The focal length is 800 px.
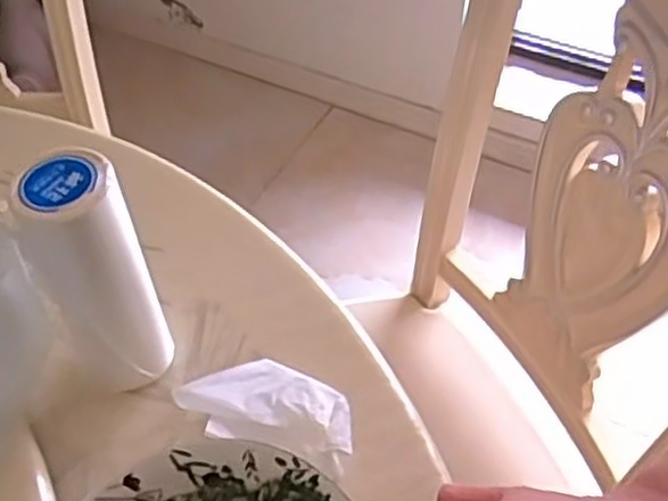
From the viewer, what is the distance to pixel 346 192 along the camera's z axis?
5.357ft

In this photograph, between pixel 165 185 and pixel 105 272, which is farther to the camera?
pixel 165 185

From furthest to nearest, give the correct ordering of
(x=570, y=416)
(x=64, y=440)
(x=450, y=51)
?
(x=450, y=51) → (x=570, y=416) → (x=64, y=440)

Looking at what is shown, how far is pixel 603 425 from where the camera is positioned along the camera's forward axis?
4.307 ft

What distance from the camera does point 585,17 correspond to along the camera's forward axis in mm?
1527

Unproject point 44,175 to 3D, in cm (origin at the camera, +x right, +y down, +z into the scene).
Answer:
(-18.2, -4.7, 50.2)

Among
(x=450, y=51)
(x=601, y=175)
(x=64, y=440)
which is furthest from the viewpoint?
(x=450, y=51)

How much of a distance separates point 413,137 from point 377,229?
0.726ft

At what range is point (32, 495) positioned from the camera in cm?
53.3

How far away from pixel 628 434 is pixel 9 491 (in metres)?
1.04

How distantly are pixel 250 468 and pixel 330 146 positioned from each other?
3.908ft

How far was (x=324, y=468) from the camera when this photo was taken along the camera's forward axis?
567 millimetres

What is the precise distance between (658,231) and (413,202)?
2.988 ft

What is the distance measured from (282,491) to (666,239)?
40.7 cm

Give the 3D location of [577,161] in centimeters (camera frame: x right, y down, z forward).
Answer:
(23.3, -8.5, 76.6)

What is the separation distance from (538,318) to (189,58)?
1.23m

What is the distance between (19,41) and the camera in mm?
1645

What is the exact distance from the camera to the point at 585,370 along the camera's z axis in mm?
825

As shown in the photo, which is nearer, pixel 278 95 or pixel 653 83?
pixel 653 83

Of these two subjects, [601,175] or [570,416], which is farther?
[570,416]

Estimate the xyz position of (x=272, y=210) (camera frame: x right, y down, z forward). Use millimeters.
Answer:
(-123, -81, 1600)

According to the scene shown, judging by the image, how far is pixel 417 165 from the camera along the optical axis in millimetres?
1635

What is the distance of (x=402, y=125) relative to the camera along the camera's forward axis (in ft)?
5.53
